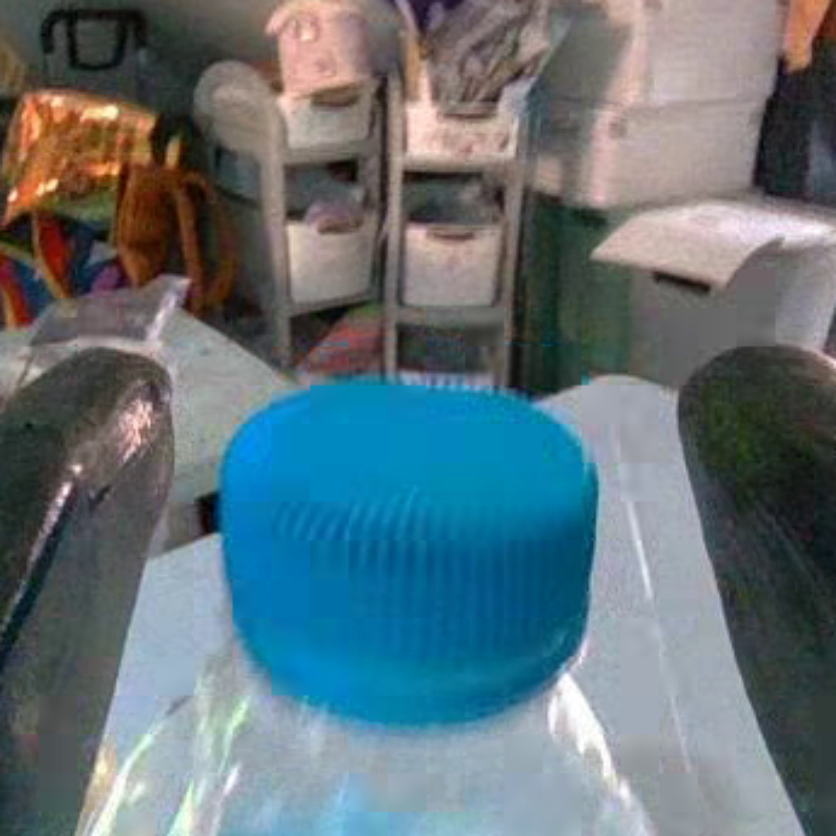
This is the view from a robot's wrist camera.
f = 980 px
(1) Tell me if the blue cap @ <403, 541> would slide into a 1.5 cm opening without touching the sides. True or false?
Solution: false
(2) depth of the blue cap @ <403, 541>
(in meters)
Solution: 0.069
